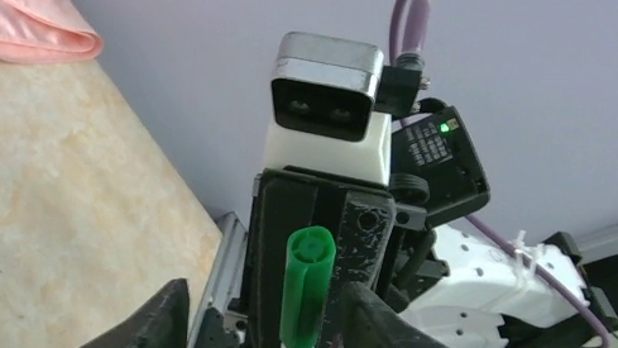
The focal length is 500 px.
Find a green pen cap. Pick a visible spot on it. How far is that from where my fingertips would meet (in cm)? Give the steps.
Where the fingertips would meet: pixel (267, 293), depth ~ 14.9 cm
Green pen cap: pixel (310, 247), depth ~ 13.7 cm
Forward = object depth - fingertip depth = 13.7 - 14.9 = -1.2 cm
Right of the fingertips ~ 1.2 cm
Down from the fingertips ~ -1.4 cm
Straight-line distance = sqrt(forward**2 + right**2 + down**2) = sqrt((-1.2)**2 + 1.2**2 + (-1.4)**2) = 2.2 cm
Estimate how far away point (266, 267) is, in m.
0.212
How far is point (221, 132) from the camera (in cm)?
74.3
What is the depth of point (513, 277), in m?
0.409
